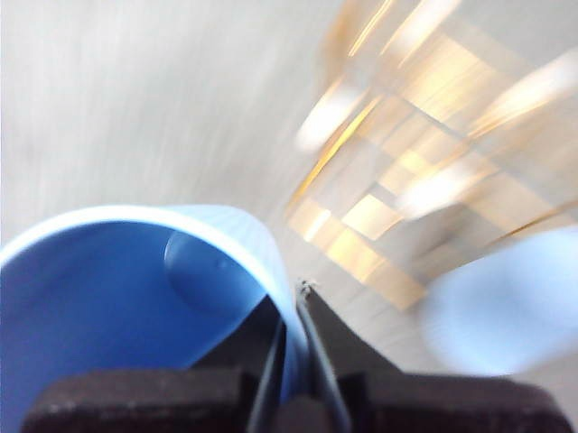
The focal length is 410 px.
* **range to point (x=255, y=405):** 0.071 metres
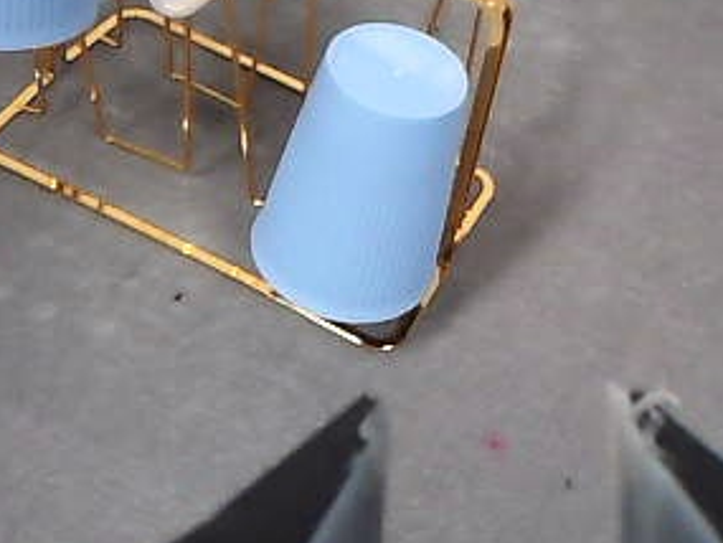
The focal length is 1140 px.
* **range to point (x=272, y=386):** 0.510 metres
